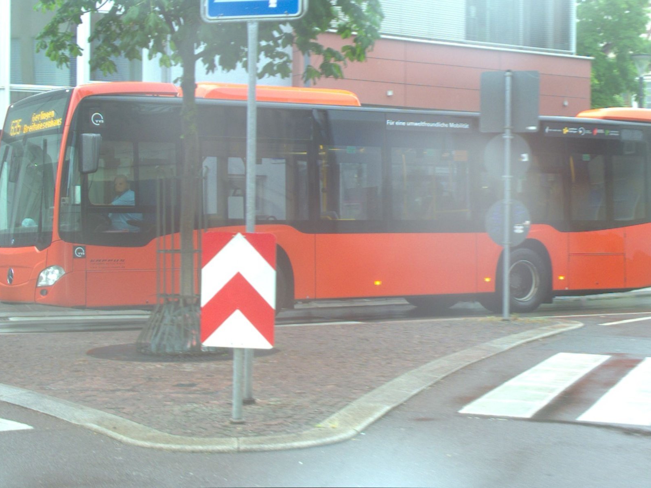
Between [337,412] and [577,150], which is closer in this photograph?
[337,412]

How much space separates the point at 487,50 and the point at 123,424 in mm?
18433

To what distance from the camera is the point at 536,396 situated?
1100 cm

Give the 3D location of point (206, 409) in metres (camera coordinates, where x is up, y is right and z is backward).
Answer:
(-1.09, -0.79, -9.21)

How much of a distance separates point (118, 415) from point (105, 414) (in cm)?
18

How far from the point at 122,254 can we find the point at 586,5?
48.7ft

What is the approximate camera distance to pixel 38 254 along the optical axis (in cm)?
1700

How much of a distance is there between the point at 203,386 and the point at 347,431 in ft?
7.48

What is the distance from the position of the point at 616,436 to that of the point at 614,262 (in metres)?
11.8

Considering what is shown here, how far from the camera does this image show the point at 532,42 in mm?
27298

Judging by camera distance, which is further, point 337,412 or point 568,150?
point 568,150

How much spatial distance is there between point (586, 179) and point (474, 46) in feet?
21.7

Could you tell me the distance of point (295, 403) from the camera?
9.09 m

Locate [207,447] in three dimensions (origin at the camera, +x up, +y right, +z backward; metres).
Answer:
(-1.29, -0.75, -8.88)

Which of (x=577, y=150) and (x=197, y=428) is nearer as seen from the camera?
(x=197, y=428)

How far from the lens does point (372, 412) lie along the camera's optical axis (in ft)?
30.0

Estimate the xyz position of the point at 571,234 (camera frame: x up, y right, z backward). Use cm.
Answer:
(15, 357, -2028)

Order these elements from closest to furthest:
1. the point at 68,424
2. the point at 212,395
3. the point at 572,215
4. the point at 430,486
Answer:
the point at 430,486 → the point at 68,424 → the point at 212,395 → the point at 572,215

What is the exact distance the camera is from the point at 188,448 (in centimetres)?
873

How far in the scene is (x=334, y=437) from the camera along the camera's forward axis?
29.4 ft

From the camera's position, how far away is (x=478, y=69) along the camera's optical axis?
26221 millimetres

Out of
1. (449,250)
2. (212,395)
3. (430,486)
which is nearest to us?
(430,486)

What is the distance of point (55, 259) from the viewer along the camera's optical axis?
1662cm
